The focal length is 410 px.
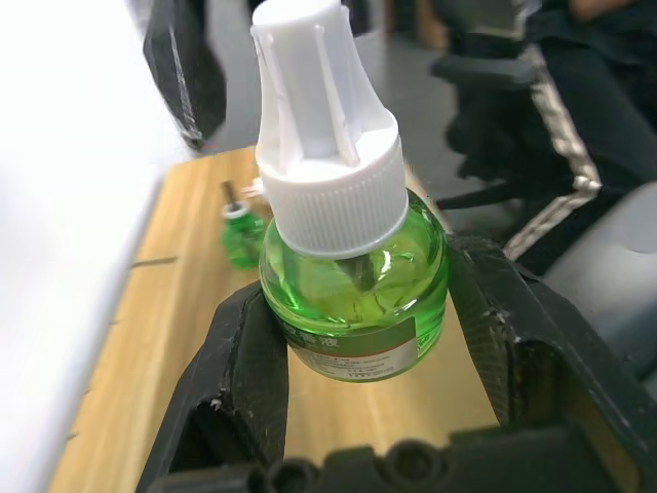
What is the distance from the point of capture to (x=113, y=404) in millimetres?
282

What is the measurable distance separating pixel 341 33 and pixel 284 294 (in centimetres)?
4.7

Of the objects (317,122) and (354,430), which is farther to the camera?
(354,430)

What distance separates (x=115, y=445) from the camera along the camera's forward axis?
0.852ft

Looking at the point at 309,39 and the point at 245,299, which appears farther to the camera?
the point at 245,299

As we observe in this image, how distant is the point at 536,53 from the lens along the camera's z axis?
881 millimetres

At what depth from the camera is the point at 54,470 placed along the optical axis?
0.256 metres

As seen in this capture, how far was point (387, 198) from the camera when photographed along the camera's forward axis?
2.68 inches

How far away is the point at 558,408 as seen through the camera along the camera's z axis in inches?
2.58

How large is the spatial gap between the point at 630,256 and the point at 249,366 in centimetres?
33.6

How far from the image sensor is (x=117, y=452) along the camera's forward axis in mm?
256

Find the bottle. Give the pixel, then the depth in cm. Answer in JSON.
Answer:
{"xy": [350, 278], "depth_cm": 7.6}

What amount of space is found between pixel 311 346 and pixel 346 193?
34 mm

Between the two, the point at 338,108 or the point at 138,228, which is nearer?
the point at 338,108

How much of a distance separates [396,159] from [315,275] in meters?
0.026

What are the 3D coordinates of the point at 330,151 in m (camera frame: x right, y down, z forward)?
(0.000, -0.016, 0.067)

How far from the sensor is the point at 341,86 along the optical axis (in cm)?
6.4

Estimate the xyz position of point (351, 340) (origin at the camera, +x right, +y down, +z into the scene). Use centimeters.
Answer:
(0.4, 1.8, 7.8)
